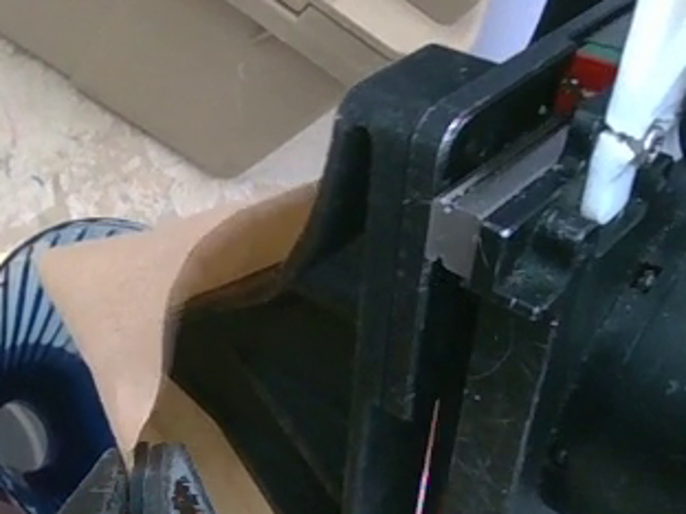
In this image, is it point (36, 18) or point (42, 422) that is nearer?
point (42, 422)

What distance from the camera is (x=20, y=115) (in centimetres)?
47.1

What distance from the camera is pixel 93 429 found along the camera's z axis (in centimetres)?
30.6

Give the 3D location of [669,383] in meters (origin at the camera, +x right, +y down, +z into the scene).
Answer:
(0.045, 0.018, 0.138)

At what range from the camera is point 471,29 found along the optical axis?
38.9 cm

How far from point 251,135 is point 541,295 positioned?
37.0cm

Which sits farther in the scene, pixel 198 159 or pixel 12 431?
pixel 198 159

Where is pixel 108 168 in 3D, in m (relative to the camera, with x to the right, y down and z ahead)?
(-0.125, -0.047, 0.491)

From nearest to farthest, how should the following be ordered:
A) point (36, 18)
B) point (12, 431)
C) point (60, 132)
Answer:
point (12, 431) → point (36, 18) → point (60, 132)

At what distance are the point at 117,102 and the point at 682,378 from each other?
1.312 feet

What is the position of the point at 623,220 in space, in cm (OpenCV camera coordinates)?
(3.5, -0.4, 12.9)

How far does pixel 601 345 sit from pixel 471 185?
32 mm

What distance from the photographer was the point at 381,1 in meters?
0.37

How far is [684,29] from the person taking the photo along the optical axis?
115 millimetres

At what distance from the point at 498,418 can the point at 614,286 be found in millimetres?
24

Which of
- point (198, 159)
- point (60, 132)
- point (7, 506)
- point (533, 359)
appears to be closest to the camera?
point (533, 359)

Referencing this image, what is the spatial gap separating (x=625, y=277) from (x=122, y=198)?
386 mm

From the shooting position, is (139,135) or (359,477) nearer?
(359,477)

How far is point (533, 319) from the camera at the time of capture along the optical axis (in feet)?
0.41

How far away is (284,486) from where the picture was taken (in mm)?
172

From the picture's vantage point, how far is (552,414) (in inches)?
5.53

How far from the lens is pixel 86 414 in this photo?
0.31 m
